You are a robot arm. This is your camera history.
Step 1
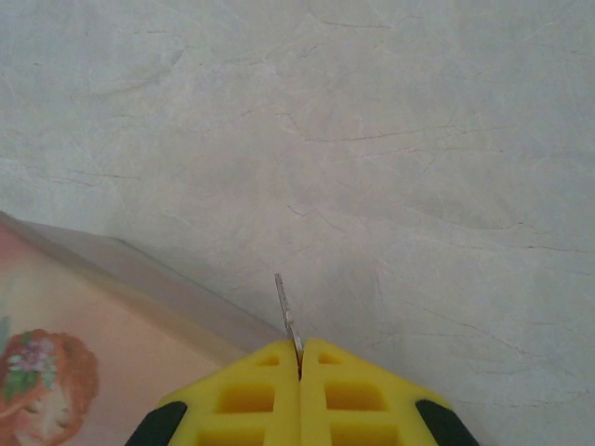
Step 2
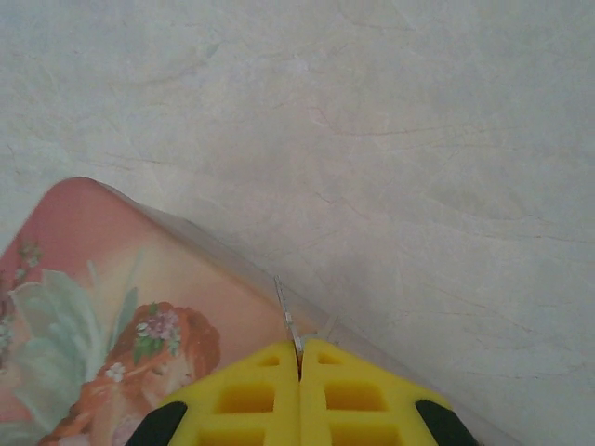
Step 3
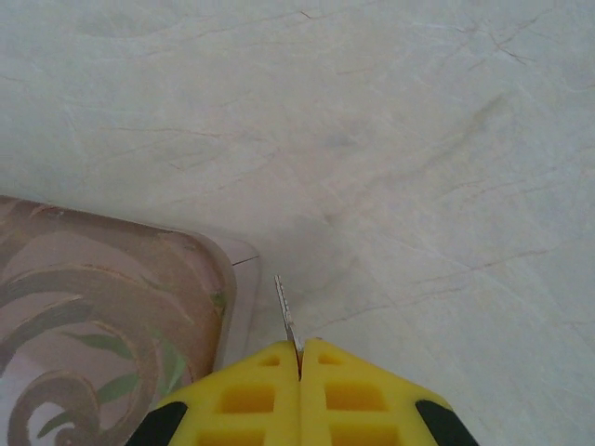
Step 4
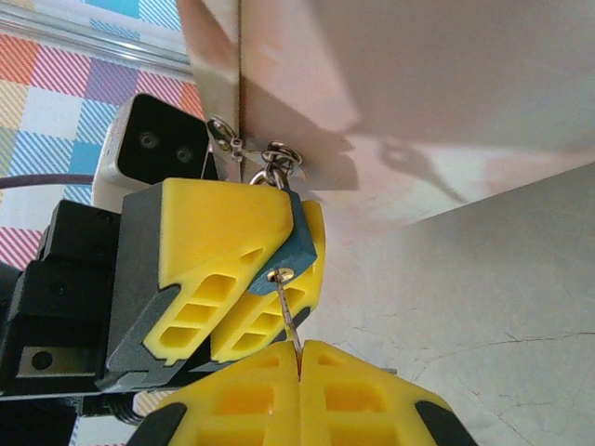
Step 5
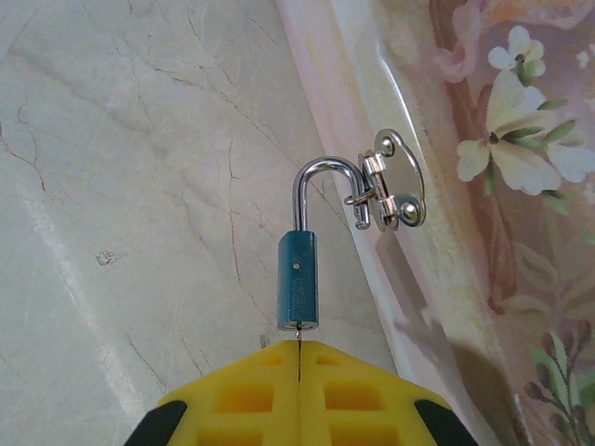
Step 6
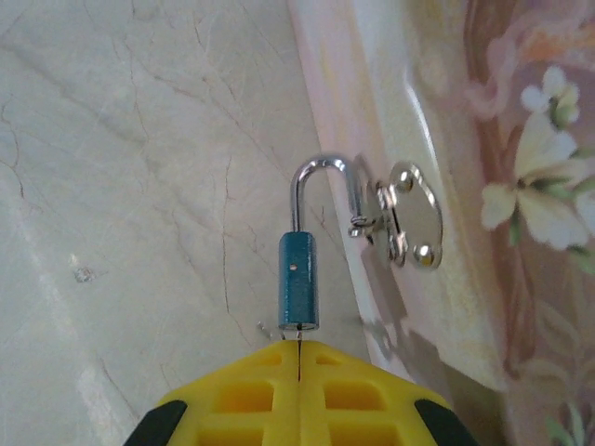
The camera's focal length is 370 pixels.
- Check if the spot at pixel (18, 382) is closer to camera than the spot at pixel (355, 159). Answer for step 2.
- Yes
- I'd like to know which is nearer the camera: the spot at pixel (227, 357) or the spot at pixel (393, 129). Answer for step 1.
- The spot at pixel (227, 357), I think.
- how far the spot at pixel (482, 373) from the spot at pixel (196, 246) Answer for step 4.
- Roughly 17.6 centimetres.
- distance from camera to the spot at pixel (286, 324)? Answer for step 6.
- The camera is 8.8 centimetres from the spot at pixel (286, 324).
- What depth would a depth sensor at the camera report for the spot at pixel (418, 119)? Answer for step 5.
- Estimated at 7.5 centimetres.
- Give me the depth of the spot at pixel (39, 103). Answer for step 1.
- 22.2 centimetres or so.
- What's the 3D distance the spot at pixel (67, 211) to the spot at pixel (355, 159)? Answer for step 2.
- Approximately 14.1 centimetres.
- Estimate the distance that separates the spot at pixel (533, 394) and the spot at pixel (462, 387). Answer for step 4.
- Straight line: 4.2 centimetres.
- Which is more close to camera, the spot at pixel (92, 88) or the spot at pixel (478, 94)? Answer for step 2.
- I'd say the spot at pixel (478, 94).
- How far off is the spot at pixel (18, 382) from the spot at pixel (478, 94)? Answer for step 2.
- Approximately 24.5 centimetres.
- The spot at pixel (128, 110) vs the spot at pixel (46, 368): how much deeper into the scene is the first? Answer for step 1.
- The gap is 11.2 centimetres.
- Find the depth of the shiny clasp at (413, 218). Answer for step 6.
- The camera is 8.1 centimetres from the shiny clasp at (413, 218).
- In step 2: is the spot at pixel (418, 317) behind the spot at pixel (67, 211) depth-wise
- Yes
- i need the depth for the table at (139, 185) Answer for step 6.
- Its depth is about 14.3 centimetres.
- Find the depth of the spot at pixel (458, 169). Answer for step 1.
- Close to 17.9 centimetres.
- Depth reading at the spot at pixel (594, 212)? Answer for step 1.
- Roughly 16.7 centimetres from the viewpoint.
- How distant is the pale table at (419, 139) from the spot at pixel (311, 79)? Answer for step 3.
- ~5.5 centimetres
